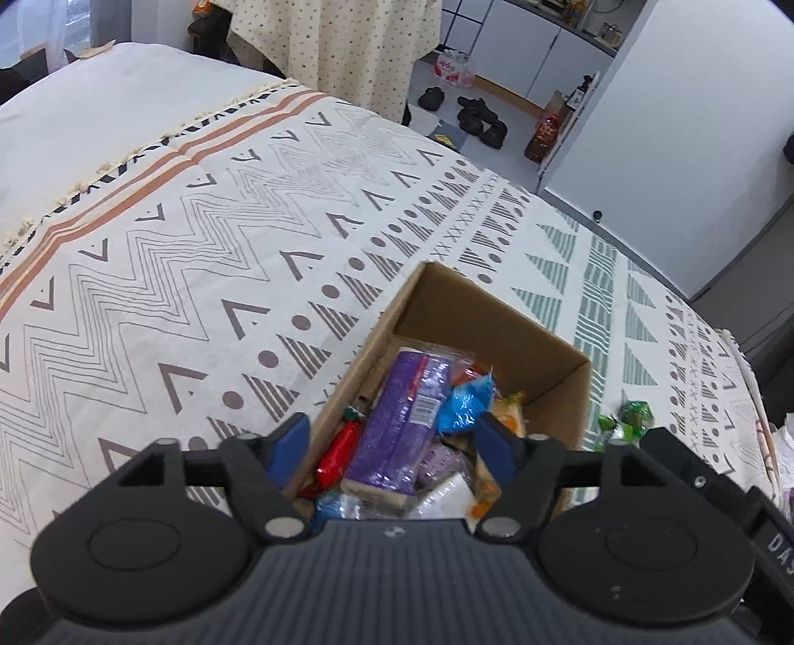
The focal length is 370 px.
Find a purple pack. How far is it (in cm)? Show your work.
Position in the image: (398, 433)
Opposite edges: (369, 416), (432, 436)
Span in pixels = sqrt((432 - 369)^2 + (436 - 416)^2) = 66 px
Actual span ≈ 4.1 cm
Distance from the camera = focal length * actual span / span in pixels = 370 * 4.1 / 66 = 23.0 cm
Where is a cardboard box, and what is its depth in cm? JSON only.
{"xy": [439, 305], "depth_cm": 27.7}
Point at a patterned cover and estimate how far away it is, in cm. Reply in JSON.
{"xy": [199, 296], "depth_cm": 29.5}
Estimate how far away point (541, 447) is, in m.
0.092
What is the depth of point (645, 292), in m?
0.498
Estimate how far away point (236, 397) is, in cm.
25.8
